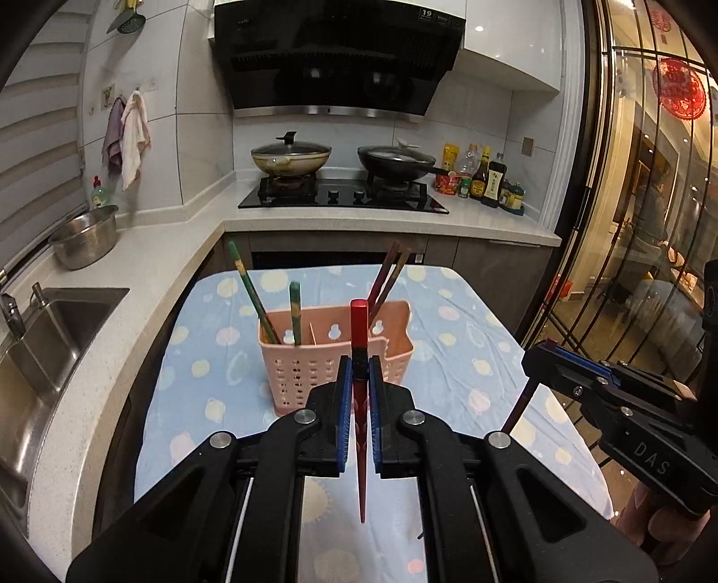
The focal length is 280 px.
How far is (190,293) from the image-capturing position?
54.4 centimetres

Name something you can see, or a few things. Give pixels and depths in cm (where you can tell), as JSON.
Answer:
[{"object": "red chopstick", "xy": [359, 354], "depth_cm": 11.7}, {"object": "pink holder", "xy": [334, 354]}]

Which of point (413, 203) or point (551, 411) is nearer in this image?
point (551, 411)

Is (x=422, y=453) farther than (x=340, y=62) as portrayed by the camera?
No

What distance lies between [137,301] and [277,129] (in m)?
1.055

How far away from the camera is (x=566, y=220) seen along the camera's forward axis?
0.938 meters

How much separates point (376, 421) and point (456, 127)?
1511 mm

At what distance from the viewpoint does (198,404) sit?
331mm

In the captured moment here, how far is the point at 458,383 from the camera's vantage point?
41.9 cm

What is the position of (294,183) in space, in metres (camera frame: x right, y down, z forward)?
(-0.258, -0.424, 1.012)

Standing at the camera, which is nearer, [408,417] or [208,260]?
[408,417]

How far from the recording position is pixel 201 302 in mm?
521

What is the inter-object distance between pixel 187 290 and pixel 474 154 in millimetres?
1371

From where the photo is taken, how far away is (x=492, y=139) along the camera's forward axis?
1.233 metres

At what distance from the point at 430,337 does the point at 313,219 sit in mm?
505

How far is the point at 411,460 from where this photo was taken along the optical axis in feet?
0.210

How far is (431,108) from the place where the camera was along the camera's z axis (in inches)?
44.38

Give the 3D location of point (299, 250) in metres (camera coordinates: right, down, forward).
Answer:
(-0.196, -0.131, 0.869)
